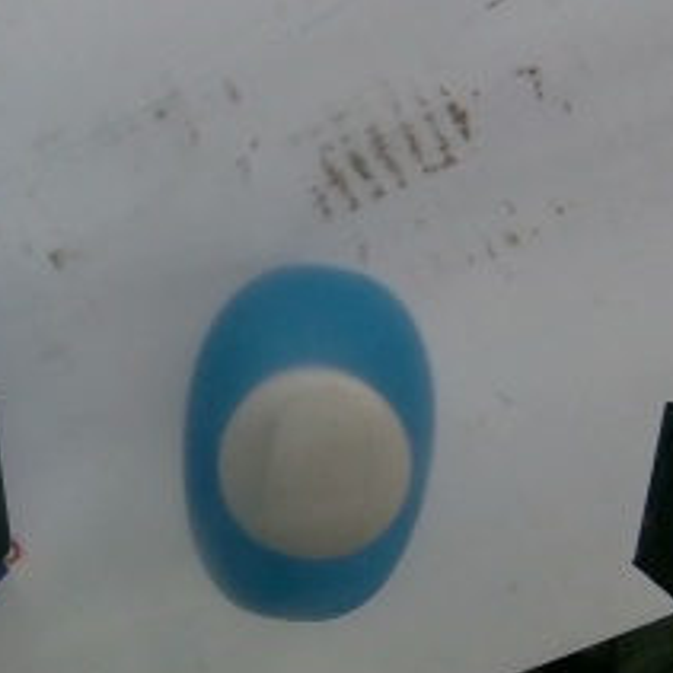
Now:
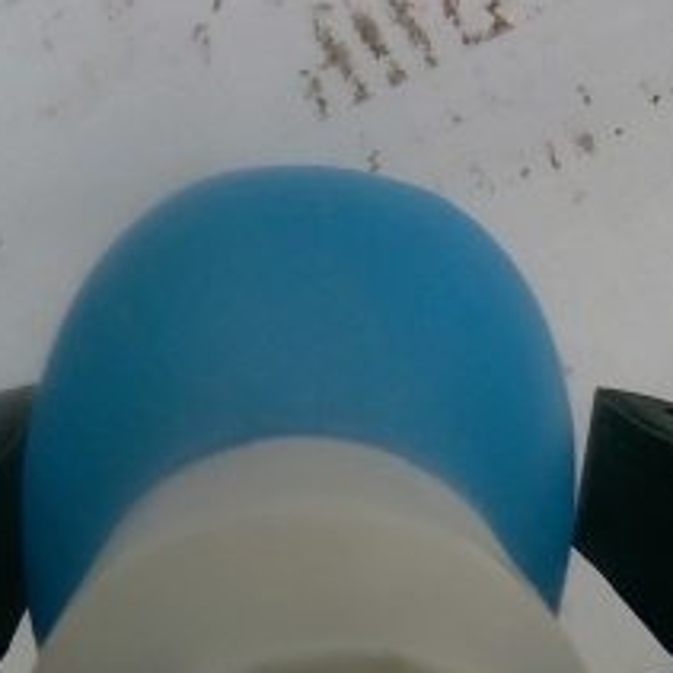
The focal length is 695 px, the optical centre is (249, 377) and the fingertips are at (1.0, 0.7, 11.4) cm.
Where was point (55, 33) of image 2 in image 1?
[141, 162]
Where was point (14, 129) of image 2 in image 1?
[108, 225]
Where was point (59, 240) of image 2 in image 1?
[136, 303]
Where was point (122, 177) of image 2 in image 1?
[184, 259]
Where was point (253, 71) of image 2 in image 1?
[278, 189]
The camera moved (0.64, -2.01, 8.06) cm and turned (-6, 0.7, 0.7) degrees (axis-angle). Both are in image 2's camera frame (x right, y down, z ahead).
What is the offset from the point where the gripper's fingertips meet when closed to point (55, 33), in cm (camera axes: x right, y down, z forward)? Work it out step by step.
In image 1: (141, 162)
Lens distortion: small
Without the rotation = (141, 162) rotated by (6, -0.7, -0.7) degrees = (125, 80)
Shift in x = 125 - 55 = 70 px
Pixels from centre = 125 - 249 = -124 px
Depth = (focal length · move right - pixels from centre · move ahead) / shift = (695 · 0.64 - (-124) · 8.06) / 70 = (444.8 - (-999.44)) / 70 = 1444.24 / 70 = 20.6 cm
Right of the camera = (x - centre x) · depth / focal length = (55 - 249) · 20.6 / 695 = -5.8 cm
Down from the camera = (y - centre y) · depth / focal length = (33 - 377) · 20.6 / 695 = -10.2 cm
Offset = (right, down, depth) - fingertips = (-5.8, -10.2, 20.6) - (1.0, 0.7, 11.4) = (-6.8, -10.9, 9.2) cm
Would closing now pinch that exact spot? no
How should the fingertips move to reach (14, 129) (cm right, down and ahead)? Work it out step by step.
In image 1: (108, 225)
Lens distortion: small
Without the rotation = (108, 225) rotated by (6, -0.7, -0.7) degrees = (93, 148)
Shift in x = 93 - 14 = 79 px
Pixels from centre = 93 - 249 = -156 px
Depth = (focal length · move right - pixels from centre · move ahead) / shift = (695 · 0.64 - (-156) · 8.06) / 79 = (444.8 - (-1257.36)) / 79 = 1702.16 / 79 = 21.5 cm
Right of the camera = (x - centre x) · depth / focal length = (14 - 249) · 21.5 / 695 = -7.3 cm
Down from the camera = (y - centre y) · depth / focal length = (129 - 377) · 21.5 / 695 = -7.7 cm
Offset = (right, down, depth) - fingertips = (-7.3, -7.7, 21.5) - (1.0, 0.7, 11.4) = (-8.3, -8.4, 10.1) cm
Would closing now pinch that exact spot? no
